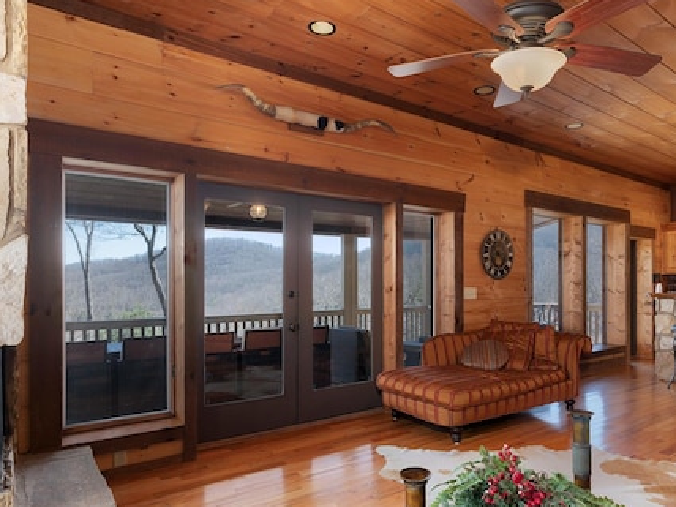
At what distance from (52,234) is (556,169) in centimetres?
590

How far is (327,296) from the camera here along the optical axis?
191 inches

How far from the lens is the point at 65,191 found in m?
3.73

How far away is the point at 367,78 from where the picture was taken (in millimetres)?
4695

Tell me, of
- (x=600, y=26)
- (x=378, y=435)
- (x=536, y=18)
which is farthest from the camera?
(x=378, y=435)

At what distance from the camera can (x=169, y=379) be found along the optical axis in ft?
13.0

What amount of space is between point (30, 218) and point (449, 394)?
10.5 feet

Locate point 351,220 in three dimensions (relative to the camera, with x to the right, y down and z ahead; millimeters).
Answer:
(150, -321, 5012)

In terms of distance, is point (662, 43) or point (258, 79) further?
point (258, 79)

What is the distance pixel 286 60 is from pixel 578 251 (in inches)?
190

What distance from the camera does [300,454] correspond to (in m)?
3.87

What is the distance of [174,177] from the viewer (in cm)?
405

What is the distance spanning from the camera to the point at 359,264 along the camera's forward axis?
16.6 feet

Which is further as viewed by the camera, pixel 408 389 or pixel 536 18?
pixel 408 389

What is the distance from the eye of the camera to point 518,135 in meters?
6.12

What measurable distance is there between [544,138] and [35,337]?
5706 millimetres

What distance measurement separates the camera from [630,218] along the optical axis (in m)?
7.73

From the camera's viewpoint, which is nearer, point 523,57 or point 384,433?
point 523,57

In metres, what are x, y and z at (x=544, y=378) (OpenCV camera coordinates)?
(2.00, 1.21, 4.58)

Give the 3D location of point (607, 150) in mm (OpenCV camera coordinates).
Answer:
(3732, -1421, 6639)

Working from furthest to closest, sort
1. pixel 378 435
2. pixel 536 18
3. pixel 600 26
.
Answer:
1. pixel 378 435
2. pixel 600 26
3. pixel 536 18

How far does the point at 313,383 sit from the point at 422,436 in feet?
3.71

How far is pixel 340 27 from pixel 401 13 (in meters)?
0.50
